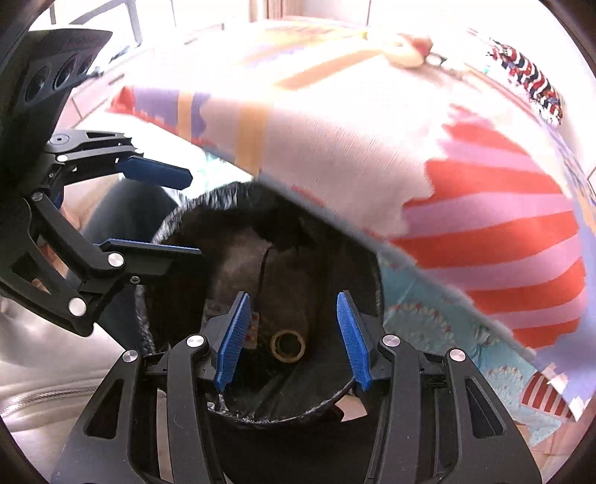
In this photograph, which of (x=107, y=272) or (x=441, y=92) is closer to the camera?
(x=107, y=272)

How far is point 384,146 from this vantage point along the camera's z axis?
11.0 centimetres

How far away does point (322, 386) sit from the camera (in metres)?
0.178

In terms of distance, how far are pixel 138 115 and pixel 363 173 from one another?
30.4 centimetres

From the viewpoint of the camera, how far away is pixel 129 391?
4.4cm

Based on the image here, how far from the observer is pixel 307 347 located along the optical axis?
28.9 centimetres

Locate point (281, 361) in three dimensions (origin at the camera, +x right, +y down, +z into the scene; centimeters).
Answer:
(-2.2, 15.8, 27.6)

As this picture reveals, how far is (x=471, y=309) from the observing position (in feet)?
0.383

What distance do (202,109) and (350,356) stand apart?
201 millimetres

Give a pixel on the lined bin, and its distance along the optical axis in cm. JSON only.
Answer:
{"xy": [175, 231], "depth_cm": 21.6}

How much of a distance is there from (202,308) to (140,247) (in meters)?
0.228

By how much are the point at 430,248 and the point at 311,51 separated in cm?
23.9

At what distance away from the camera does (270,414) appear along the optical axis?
157 millimetres

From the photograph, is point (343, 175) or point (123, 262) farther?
point (343, 175)

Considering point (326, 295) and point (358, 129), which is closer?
point (358, 129)

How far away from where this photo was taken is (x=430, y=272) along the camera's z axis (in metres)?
0.125

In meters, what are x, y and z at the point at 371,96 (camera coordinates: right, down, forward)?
(0.053, -0.105, 0.134)

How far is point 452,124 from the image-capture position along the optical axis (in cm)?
12.4
